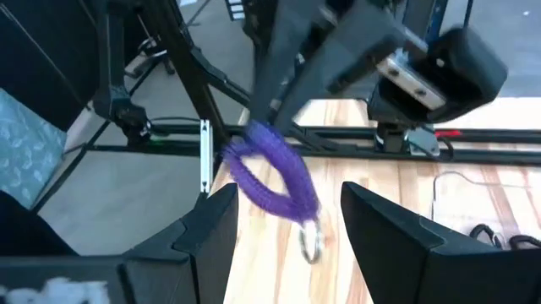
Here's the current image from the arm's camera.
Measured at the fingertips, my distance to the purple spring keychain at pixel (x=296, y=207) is 1.1 cm.
